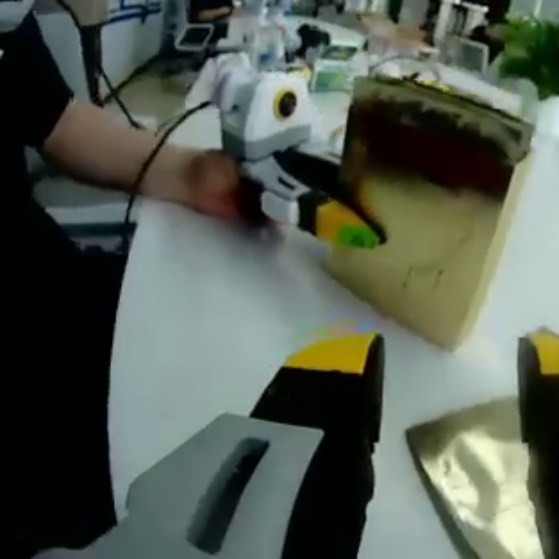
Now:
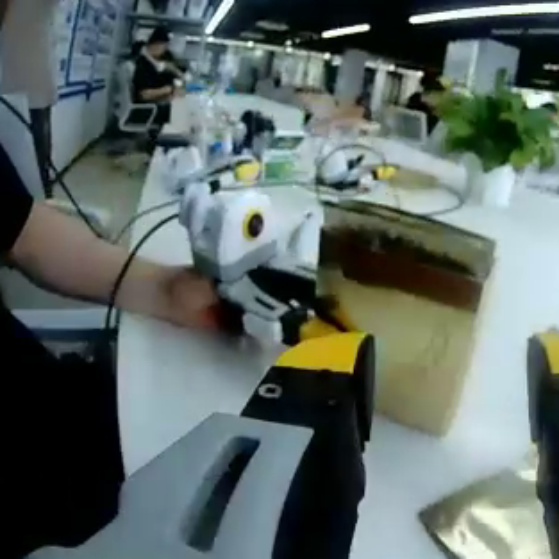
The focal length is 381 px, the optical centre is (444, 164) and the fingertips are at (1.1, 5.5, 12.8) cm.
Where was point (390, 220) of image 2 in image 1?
[424, 94]
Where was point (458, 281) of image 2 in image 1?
[487, 166]
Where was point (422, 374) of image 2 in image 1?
[436, 279]
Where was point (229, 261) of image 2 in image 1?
[255, 138]
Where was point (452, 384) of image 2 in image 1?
[470, 296]
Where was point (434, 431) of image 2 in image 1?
[443, 344]
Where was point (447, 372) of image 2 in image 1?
[464, 281]
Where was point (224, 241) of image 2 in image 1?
[252, 116]
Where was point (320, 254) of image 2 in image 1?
[347, 131]
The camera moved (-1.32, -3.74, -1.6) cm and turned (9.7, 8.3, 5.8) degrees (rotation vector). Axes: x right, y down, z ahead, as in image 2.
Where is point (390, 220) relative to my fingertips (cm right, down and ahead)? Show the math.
Match in image 1: (424, 94)
Lens distortion: small
Without the rotation = (424, 94) rotated by (-9.7, -8.3, -5.8) degrees = (365, 164)
Disparity in y = 164 − 220 = -56 px
Pixels from centre = 164 − 164 = 0 px
Depth = (focal length × move down − pixels from centre × move ahead) / disparity = (381 × (-3.74) − 0 × (-1.6)) / (-56) = (-1424.94 − 0) / (-56) = -1424.94 / (-56) = 25.4 cm
Right of the camera = (x − centre x) × depth / focal length = (390 − 444) × 25.4 / 381 = -3.6 cm
Down from the camera = (y − centre y) × depth / focal length = (220 − 164) × 25.4 / 381 = 3.7 cm
Offset = (right, down, depth) − fingertips = (-3.6, 3.7, 25.4) − (1.1, 5.5, 12.8) = (-4.7, -1.8, 12.6) cm
Would closing now pinch that exact spot? no
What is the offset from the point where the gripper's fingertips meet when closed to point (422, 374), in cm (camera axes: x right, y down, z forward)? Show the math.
Match in image 1: (436, 279)
Lens distortion: too large to triangulate
Estimated depth ≈ 24.5 cm
Right of the camera ≈ -1.6 cm
Down from the camera ≈ 15.2 cm
Offset = (right, down, depth) − fingertips = (-1.6, 15.2, 24.5) − (1.1, 5.5, 12.8) = (-2.7, 9.7, 11.7) cm
Would closing now pinch that exact spot? no
